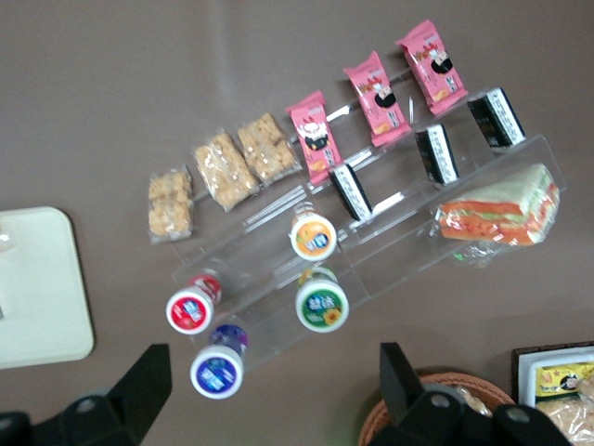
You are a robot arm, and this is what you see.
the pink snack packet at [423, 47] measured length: 12.1cm
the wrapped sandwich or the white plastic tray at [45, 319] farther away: the white plastic tray
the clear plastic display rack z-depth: 60.6cm
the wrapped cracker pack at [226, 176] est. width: 7.3cm
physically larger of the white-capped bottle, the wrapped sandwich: the wrapped sandwich
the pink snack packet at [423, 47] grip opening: 5.3cm
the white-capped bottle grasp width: 5.3cm
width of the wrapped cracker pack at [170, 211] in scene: 6.4cm
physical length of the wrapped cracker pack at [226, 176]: 10.6cm
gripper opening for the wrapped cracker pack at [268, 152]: 7.3cm
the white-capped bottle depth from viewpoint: 38.8cm
